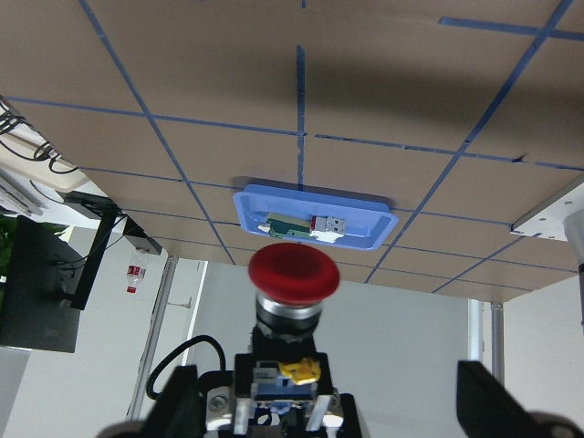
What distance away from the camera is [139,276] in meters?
1.52

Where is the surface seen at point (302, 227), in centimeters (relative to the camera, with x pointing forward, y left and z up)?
(99.1, -1.2, -2.7)

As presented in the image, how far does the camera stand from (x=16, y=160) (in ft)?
3.35

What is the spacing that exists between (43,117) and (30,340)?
693 mm

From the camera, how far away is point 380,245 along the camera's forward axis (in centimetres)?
109.9

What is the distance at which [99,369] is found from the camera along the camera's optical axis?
244.9cm

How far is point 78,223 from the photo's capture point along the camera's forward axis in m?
1.57

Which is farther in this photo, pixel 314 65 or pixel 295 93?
pixel 295 93

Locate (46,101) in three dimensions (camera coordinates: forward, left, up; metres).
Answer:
(0.661, 0.395, 0.180)

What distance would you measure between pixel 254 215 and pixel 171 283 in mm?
678

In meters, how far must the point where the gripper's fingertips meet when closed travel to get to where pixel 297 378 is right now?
0.06

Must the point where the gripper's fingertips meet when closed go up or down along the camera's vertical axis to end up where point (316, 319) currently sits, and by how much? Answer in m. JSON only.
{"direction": "down", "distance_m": 0.027}

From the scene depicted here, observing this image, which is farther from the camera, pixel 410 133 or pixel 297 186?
pixel 297 186

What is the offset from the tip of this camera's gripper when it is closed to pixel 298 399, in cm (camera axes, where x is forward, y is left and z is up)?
(7.5, 1.0, -4.2)

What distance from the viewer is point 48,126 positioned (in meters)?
0.74

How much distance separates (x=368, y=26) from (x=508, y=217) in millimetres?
554

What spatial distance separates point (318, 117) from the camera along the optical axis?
23.49 inches

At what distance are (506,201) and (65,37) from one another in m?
0.73

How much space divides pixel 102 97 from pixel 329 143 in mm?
348

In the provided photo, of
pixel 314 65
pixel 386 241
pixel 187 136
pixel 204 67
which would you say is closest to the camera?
pixel 314 65

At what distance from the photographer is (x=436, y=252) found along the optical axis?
42.62 inches

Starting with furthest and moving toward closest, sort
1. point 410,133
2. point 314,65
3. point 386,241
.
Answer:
point 386,241, point 410,133, point 314,65

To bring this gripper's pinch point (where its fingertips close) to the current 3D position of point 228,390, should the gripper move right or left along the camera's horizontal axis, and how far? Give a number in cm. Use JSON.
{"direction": "left", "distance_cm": 5.9}

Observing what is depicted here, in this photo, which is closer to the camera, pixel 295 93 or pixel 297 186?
pixel 295 93

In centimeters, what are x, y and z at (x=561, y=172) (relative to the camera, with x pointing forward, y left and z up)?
(64.3, -40.4, 6.6)

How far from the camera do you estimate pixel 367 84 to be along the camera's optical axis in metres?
0.52

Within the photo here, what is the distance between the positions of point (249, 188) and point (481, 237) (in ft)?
1.73
